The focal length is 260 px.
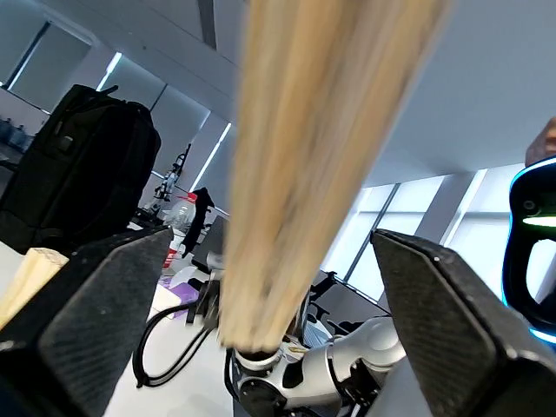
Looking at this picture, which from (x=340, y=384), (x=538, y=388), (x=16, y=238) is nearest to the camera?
(x=538, y=388)

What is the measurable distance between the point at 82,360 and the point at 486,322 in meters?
0.079

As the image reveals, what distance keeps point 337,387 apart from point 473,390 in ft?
1.059

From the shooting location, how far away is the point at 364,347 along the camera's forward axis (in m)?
0.313

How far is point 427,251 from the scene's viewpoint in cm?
6.8

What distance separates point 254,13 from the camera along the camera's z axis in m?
0.075

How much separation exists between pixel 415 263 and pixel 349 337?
0.308 metres

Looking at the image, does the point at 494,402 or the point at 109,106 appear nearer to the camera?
the point at 494,402

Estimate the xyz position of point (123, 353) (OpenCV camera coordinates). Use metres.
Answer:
(-0.041, 0.035, 0.070)

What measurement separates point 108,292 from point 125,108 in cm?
74.7

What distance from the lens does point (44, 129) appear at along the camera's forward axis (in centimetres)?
61.7

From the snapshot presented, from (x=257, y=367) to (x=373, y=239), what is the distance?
300 millimetres

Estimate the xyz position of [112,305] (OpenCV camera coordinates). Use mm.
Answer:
(-40, 20, 64)

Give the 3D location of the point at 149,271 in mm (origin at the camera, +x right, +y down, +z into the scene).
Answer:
(-40, 15, 82)

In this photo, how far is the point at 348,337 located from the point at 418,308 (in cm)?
30.4

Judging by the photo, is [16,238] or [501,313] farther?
[16,238]

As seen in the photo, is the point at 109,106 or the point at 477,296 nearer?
the point at 477,296

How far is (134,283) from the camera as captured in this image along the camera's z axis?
0.073m

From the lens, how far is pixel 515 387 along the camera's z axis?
0.044 metres

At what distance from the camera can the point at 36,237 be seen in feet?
2.028

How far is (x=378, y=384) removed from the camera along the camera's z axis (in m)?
0.296

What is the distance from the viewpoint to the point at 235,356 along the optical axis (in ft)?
1.118

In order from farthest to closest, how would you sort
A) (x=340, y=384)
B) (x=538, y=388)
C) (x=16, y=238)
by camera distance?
1. (x=16, y=238)
2. (x=340, y=384)
3. (x=538, y=388)
